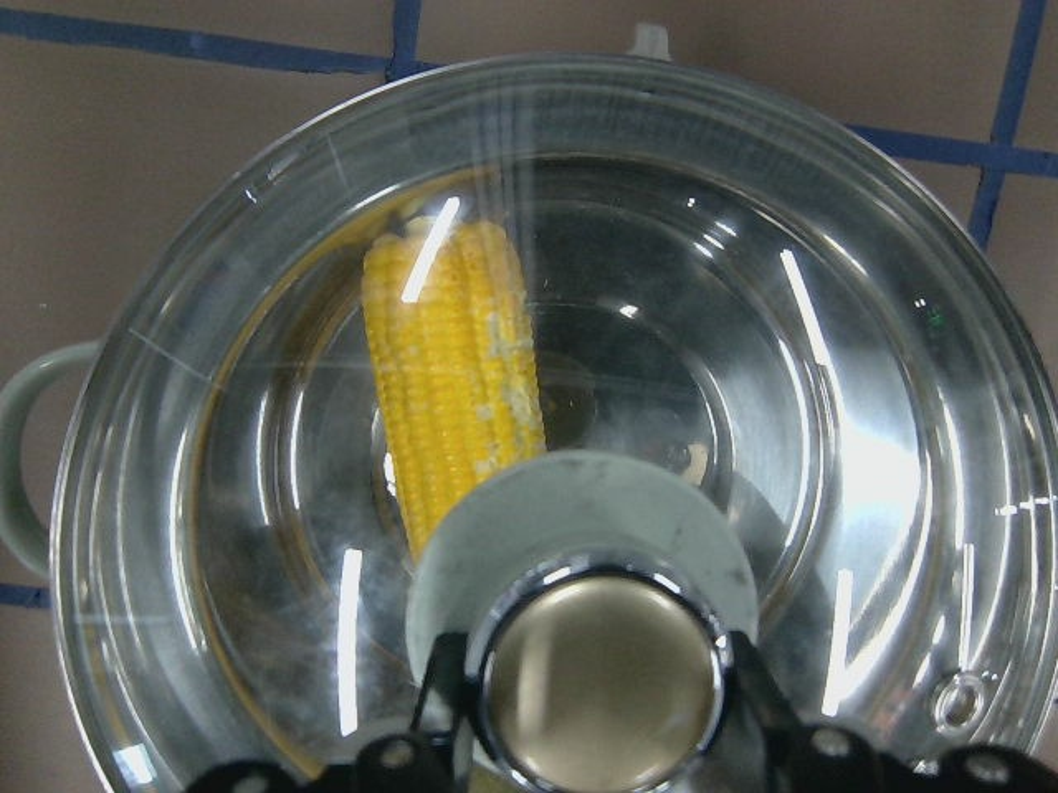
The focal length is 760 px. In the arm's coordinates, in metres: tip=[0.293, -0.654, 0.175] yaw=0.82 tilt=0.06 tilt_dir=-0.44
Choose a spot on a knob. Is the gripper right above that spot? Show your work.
Knob: at (597, 671)
Where the gripper would land: (590, 678)
Offset right in the image ≈ 0.000 m
Offset up in the image ≈ 0.013 m
Image right, in the arm's axes = (cos(yaw), sin(yaw)) = (cos(0.82), sin(0.82)) = (0.682, 0.731)
Image up, in the arm's axes = (-sin(yaw), cos(yaw)) = (-0.731, 0.682)
Move = offset right × image right + offset up × image up = 0.000 × (0.682, 0.731) + 0.013 × (-0.731, 0.682) = (-0.010, 0.009) m
New position = tip + move = (0.293, -0.654) + (-0.010, 0.009) = (0.283, -0.645) m
Distance to move = √((-0.010)² + 0.009²) = 0.013 m
Lined up (within 0.02 m)? 0.013 < 0.02, so yes
